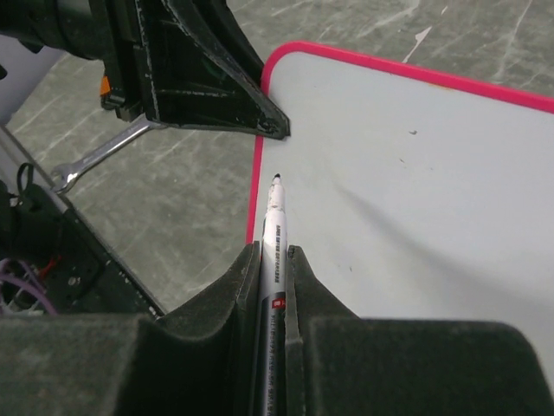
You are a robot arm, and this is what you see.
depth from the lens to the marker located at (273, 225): 15 cm
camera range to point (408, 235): 20 cm
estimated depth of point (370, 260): 22 cm
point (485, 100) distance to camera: 16 cm
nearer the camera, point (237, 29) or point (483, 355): point (483, 355)
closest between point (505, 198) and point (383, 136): point (505, 198)
